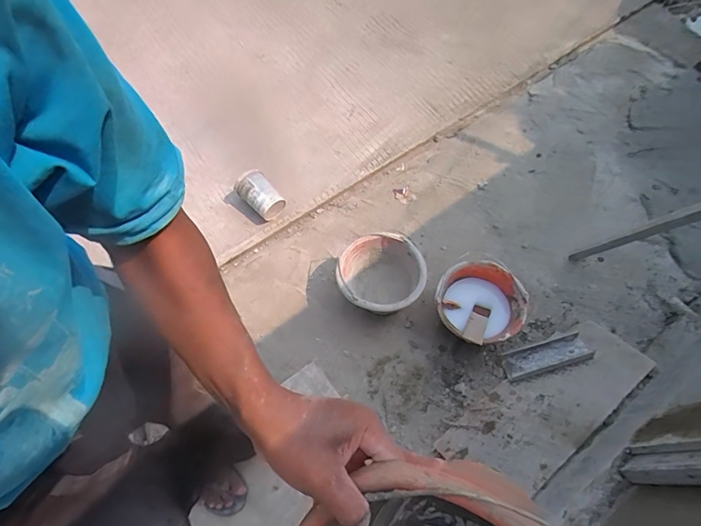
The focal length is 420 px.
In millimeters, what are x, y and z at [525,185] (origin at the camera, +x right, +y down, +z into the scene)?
(652, -288, 1570)

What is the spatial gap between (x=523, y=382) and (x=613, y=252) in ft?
1.81

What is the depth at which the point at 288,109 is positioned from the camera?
1802 mm

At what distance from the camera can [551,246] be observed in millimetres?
1410

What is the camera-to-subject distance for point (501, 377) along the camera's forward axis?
47.90 inches

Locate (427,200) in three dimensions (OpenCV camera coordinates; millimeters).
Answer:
(279, -229, 1542)

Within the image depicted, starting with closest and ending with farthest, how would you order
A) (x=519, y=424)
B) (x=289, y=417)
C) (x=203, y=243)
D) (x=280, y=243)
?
1. (x=289, y=417)
2. (x=203, y=243)
3. (x=519, y=424)
4. (x=280, y=243)

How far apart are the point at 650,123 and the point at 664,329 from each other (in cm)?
87.5

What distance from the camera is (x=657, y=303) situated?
1338 mm

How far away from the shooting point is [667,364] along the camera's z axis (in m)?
1.20

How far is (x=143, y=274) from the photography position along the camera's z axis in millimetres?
361

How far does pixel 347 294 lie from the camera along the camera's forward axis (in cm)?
119.9

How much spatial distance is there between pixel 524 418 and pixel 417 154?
39.95 inches

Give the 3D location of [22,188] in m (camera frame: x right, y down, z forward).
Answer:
(-0.173, -0.039, 0.222)

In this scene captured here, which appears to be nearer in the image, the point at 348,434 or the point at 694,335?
the point at 348,434

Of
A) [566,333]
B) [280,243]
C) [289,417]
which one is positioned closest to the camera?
[289,417]

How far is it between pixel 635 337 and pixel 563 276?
26.7 centimetres

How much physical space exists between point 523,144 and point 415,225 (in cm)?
57.6

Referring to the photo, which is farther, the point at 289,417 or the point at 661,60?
the point at 661,60

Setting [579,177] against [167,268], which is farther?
[579,177]

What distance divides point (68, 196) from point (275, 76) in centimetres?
178.8

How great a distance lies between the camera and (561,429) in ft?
3.59

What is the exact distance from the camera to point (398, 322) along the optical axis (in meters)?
1.34
